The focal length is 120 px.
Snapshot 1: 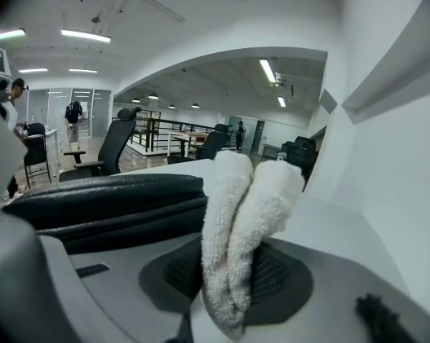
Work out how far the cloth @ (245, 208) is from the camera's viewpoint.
0.07 metres.

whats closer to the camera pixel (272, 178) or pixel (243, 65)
Pixel (272, 178).

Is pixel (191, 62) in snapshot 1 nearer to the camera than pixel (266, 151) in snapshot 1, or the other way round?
Pixel (191, 62) in snapshot 1.

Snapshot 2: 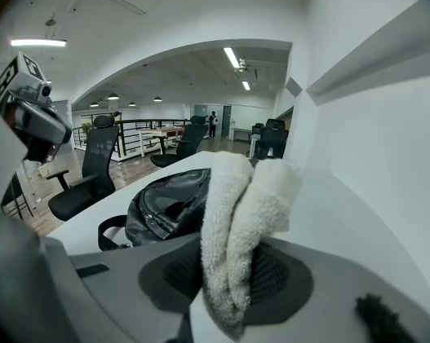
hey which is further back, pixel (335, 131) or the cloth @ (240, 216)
Pixel (335, 131).

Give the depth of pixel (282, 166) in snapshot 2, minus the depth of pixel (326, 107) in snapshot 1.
-0.90 metres.

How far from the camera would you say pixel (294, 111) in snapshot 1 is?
4.02 metres.

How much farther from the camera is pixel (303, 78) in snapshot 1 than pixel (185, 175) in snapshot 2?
1.78 metres.

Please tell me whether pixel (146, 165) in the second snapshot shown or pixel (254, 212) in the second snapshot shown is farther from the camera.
Pixel (146, 165) in the second snapshot shown.

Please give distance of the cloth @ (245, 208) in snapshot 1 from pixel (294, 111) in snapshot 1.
5.56 metres.

